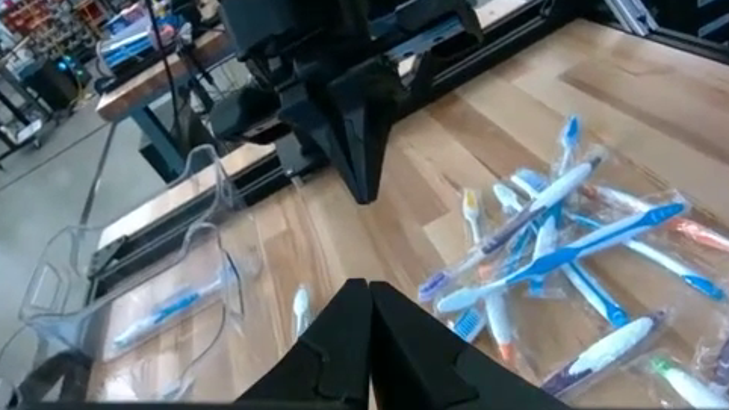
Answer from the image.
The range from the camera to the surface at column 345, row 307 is 0.088m.
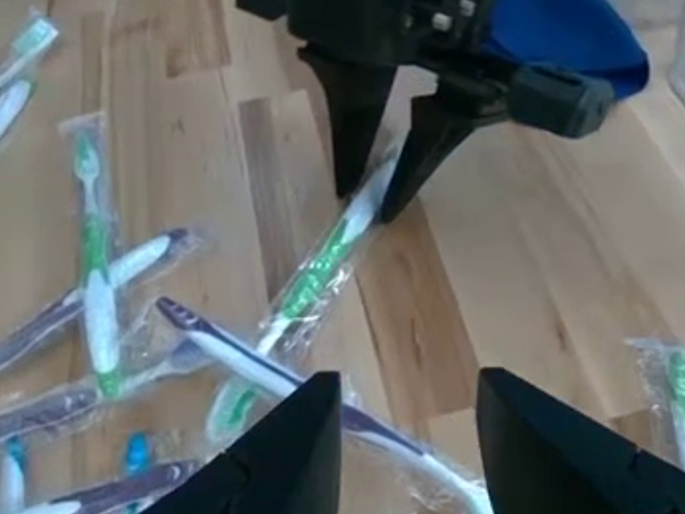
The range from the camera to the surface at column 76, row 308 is 0.312m.
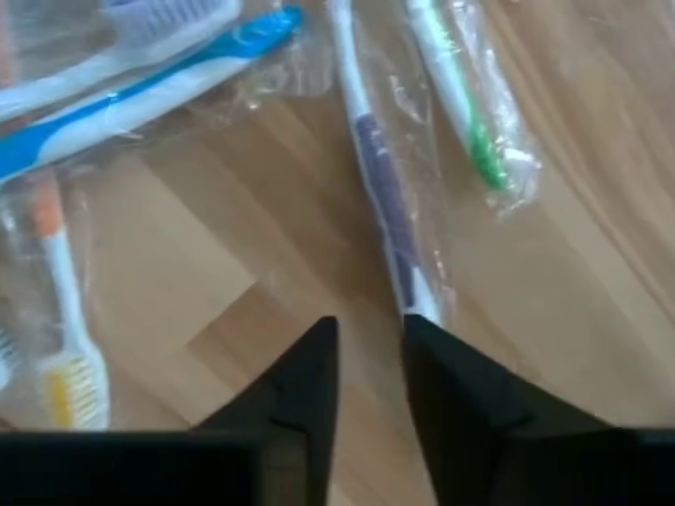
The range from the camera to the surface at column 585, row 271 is 0.155m.
